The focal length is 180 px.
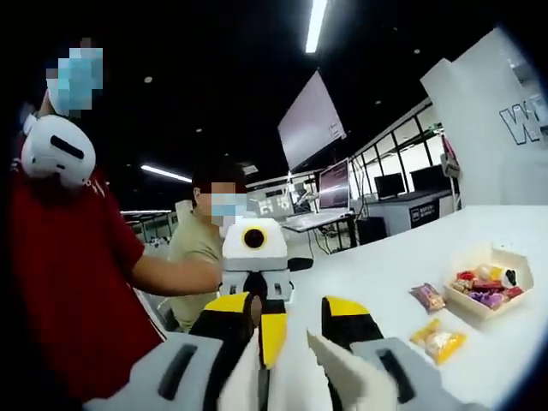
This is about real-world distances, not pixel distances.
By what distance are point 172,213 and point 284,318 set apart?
5525mm

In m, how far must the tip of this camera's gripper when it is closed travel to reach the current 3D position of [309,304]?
0.259

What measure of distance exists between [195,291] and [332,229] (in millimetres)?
4144

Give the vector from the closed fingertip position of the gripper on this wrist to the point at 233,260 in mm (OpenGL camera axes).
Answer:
(-69, 1, -69)

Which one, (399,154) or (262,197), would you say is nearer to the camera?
(399,154)

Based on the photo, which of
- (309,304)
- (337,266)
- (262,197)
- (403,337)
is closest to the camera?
(403,337)

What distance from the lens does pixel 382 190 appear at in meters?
2.500

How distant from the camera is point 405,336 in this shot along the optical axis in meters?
0.163

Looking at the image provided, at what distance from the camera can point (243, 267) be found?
20.0 cm

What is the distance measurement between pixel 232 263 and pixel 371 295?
281mm

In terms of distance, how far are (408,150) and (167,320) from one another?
14.609ft

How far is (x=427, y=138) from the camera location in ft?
7.872

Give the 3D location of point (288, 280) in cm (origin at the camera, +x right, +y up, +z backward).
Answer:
(0.5, -7.4, -18.9)

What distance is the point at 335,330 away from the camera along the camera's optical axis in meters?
0.068

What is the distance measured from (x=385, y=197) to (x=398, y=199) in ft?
1.021

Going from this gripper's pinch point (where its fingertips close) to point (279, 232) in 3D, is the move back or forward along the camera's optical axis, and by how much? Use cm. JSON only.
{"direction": "forward", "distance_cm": 7.8}

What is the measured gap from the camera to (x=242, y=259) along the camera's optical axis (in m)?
0.197

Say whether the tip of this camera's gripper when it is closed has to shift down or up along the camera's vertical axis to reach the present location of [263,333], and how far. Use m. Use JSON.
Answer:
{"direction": "down", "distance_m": 0.030}

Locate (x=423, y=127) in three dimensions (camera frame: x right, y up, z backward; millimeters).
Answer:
(2686, 1671, -2395)

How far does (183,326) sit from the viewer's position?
51.1 cm

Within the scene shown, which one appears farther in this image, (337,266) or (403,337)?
(337,266)

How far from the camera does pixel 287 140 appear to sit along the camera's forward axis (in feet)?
3.583

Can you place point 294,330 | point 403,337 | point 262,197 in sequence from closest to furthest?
1. point 403,337
2. point 294,330
3. point 262,197

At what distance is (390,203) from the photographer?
209.3 cm

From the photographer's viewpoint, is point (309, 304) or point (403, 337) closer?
point (403, 337)

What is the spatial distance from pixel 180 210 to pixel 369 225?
4776 mm

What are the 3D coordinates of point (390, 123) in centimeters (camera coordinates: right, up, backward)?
(242.3, 206.1, -323.0)
